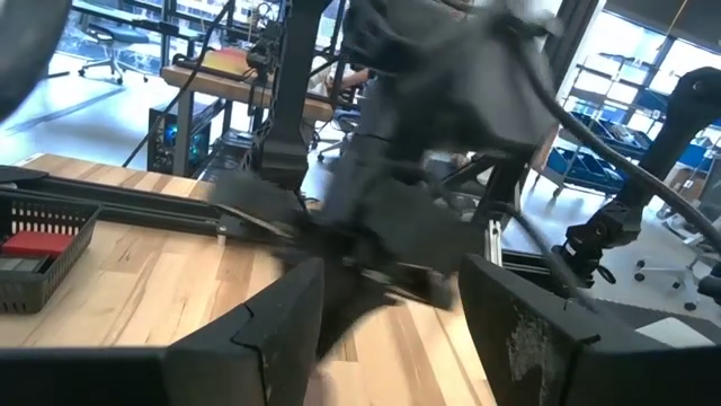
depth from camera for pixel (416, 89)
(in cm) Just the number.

20

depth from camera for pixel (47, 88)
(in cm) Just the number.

337

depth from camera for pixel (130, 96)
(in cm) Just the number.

380

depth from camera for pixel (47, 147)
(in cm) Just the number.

240

